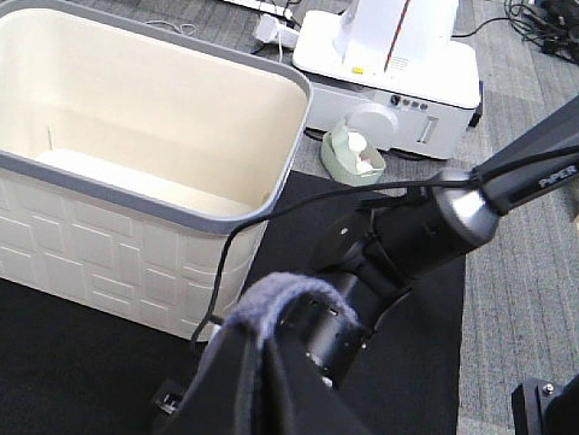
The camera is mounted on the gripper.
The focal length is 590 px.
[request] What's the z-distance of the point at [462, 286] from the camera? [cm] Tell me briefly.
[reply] 70.3 cm.
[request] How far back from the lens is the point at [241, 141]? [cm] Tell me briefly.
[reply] 65.3 cm.
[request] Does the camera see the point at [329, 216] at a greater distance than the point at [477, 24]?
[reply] No.
